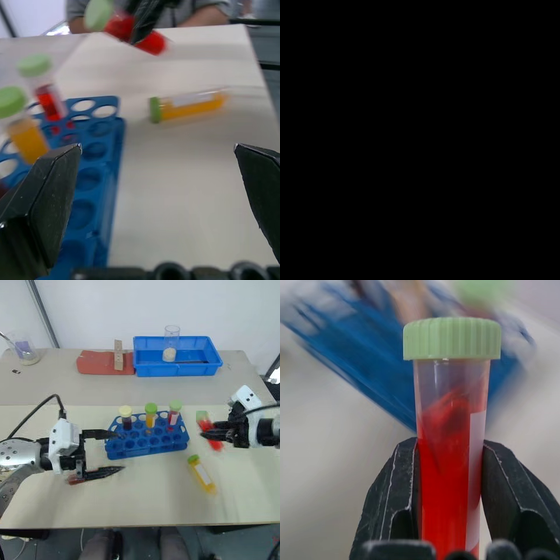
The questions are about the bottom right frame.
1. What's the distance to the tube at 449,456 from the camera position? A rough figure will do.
around 80 millimetres
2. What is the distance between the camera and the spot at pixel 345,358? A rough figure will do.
around 216 millimetres
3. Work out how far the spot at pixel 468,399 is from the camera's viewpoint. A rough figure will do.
around 77 millimetres
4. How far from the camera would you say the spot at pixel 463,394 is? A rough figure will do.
around 77 millimetres
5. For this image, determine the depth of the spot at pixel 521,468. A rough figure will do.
around 70 millimetres
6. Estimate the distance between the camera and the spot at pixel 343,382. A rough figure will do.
around 254 millimetres
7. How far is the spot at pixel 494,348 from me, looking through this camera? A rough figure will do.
around 77 millimetres
